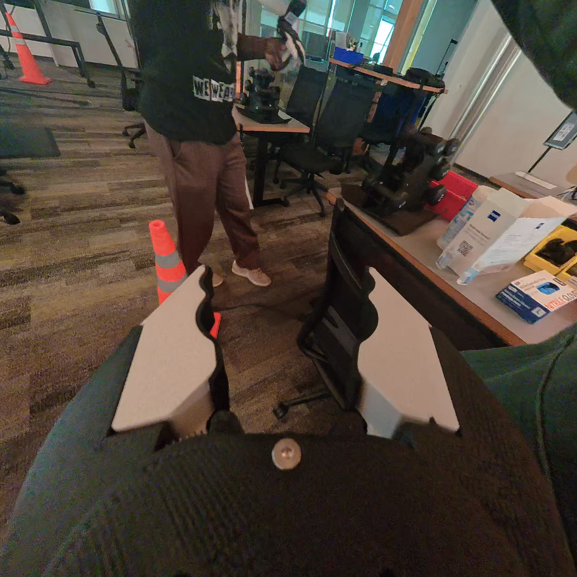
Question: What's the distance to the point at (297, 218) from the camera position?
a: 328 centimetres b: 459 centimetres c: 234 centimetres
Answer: c

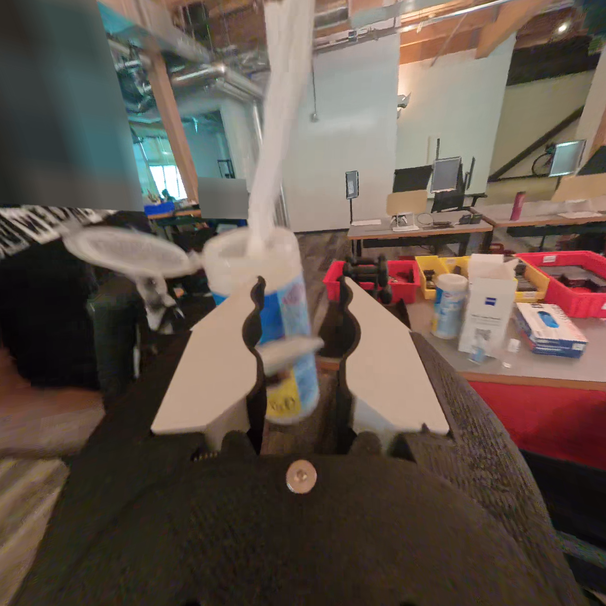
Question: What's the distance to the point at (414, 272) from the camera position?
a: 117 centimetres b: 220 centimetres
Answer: a

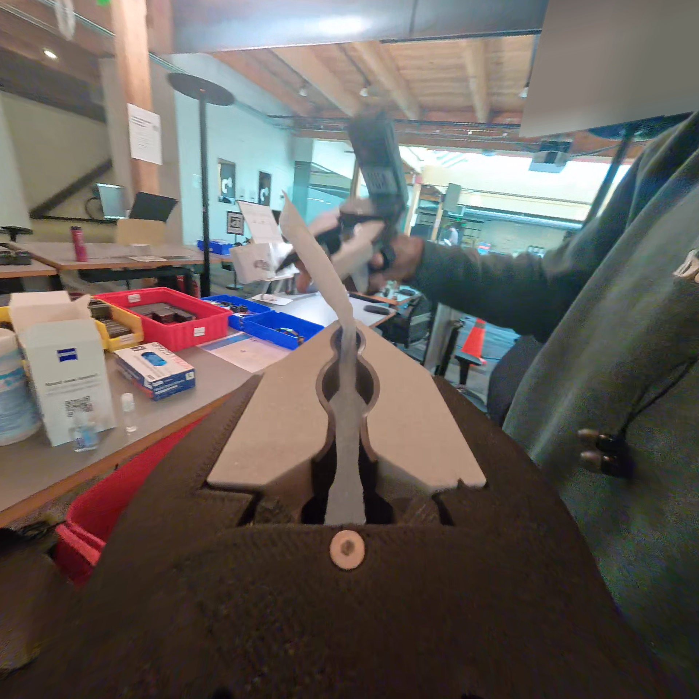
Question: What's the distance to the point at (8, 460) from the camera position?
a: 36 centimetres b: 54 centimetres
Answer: b

